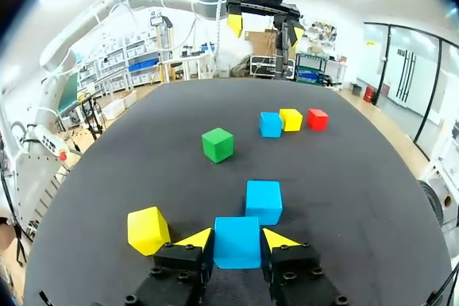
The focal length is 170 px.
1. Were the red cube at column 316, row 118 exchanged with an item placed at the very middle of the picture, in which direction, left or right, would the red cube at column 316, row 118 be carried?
left
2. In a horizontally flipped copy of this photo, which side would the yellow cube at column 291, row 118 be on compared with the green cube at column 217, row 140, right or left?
left
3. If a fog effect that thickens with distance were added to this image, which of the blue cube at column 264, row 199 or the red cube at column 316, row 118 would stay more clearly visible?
the blue cube
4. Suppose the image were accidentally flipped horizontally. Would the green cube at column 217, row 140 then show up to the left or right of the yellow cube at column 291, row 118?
right
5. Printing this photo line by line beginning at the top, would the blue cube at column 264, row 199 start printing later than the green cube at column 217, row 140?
yes
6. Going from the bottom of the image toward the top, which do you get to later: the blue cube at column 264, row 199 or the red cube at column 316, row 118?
the red cube
